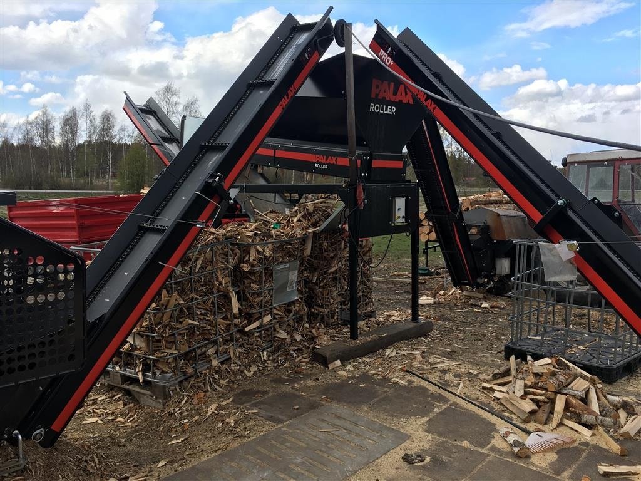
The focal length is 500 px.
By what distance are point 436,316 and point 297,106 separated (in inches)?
178

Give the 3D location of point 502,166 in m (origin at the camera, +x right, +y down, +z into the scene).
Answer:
(1.91, -0.78, 5.25)

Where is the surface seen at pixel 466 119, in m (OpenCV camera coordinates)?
(1.60, -1.33, 5.51)

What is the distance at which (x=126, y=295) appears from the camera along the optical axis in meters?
3.71

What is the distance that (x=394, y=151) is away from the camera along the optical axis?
7.25 m

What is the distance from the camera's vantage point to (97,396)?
5359 mm

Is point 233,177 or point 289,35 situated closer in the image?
point 233,177

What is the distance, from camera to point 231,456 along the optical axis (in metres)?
4.00

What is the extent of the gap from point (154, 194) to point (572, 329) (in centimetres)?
483

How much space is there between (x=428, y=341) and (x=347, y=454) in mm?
3561

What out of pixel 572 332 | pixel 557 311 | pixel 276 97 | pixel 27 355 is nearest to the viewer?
pixel 27 355

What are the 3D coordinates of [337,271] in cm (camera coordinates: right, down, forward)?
(25, 45, 727)

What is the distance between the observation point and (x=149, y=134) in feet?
30.1

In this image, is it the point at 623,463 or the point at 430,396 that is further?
the point at 430,396

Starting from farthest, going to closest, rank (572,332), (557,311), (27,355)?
(557,311)
(572,332)
(27,355)

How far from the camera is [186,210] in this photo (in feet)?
13.3

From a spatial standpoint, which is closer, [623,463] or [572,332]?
[623,463]

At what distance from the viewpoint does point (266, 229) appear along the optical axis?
21.0 ft

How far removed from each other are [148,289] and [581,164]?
10.5 meters

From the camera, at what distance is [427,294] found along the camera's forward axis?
1076 cm

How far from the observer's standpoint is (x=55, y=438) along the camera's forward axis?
3.50 metres

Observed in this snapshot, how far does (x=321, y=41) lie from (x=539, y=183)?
269cm

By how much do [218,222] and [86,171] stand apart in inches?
1806
